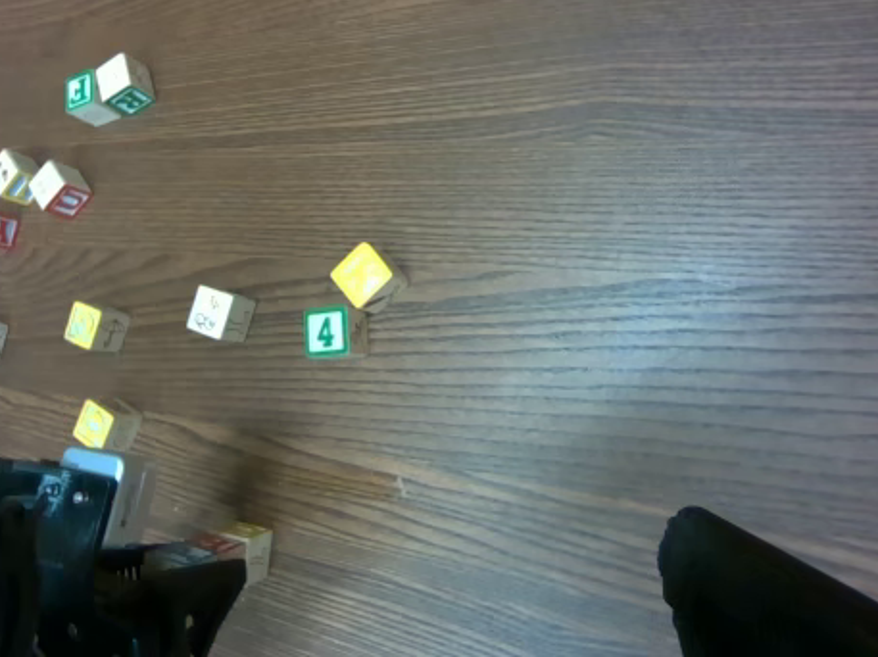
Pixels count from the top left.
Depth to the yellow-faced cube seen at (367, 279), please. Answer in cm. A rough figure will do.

I'd estimate 37 cm.

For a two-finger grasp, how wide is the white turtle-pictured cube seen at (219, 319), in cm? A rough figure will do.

About 4 cm, judging by the image.

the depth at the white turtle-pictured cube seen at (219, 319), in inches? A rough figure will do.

16 in from the camera.

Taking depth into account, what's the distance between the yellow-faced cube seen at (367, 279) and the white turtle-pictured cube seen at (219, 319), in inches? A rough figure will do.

It comes to 4 in.

